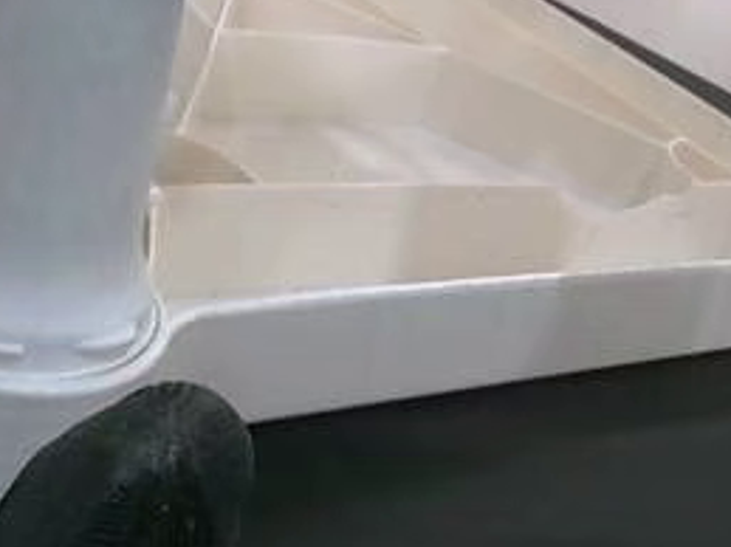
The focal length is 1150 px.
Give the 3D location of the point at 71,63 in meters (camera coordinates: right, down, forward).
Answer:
(-0.050, -0.036, 0.201)

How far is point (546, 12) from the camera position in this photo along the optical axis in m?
0.54

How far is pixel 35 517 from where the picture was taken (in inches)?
3.02

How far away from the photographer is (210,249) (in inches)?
11.63

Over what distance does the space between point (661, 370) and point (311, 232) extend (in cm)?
13.1

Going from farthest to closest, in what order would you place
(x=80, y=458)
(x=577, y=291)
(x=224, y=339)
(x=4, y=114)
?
(x=577, y=291), (x=224, y=339), (x=4, y=114), (x=80, y=458)

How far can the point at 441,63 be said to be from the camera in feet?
1.50

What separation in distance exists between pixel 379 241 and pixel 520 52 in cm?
21.0

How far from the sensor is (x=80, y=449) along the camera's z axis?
85mm

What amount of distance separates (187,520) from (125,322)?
142mm

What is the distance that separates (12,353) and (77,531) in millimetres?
150

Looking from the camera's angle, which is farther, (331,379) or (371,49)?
(371,49)

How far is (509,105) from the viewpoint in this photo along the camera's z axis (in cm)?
45.4

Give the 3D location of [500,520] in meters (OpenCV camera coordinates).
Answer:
(0.033, 0.060, 0.276)

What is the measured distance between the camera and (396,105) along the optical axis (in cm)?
45.7

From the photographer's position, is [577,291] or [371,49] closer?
[577,291]

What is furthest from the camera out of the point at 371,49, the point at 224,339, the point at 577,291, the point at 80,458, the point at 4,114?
the point at 371,49

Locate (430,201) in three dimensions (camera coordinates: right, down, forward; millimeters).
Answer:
(19, -21, 340)

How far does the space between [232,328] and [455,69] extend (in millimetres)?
235

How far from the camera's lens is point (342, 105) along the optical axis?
0.44 meters

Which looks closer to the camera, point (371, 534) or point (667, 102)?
point (371, 534)

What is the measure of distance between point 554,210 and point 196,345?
0.17m

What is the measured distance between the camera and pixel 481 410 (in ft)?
1.04
